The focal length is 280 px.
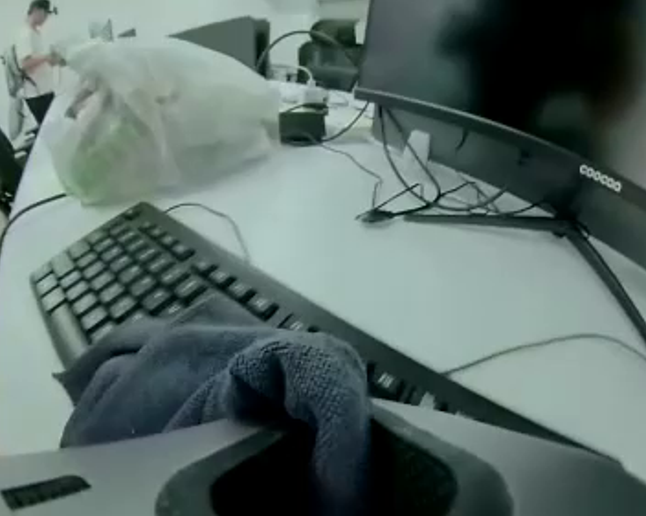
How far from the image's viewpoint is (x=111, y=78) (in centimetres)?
23.1

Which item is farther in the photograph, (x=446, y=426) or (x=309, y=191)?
(x=309, y=191)

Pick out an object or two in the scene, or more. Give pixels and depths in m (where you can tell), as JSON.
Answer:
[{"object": "dark blue cloth", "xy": [245, 393], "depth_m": 0.095}, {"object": "monitor", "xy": [637, 43]}]

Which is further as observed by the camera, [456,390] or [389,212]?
[389,212]

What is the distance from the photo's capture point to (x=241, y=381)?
96mm

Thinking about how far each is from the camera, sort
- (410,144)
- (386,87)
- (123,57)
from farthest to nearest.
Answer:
(410,144), (386,87), (123,57)

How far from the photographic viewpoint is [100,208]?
290 mm

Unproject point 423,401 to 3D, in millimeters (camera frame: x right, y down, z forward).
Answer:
(50, 73, 125)

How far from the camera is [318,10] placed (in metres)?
3.44

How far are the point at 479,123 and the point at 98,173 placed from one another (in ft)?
1.42

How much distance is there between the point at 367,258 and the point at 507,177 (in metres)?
0.28

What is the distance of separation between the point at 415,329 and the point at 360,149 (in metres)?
0.39

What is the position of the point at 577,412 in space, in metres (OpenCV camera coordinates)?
(0.170, 0.105, 0.128)

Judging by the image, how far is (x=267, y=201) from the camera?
31.5cm

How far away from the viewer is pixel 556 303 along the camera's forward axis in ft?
0.67

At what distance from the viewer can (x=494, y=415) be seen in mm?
117

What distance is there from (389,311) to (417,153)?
0.34m

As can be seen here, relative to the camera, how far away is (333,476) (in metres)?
0.08
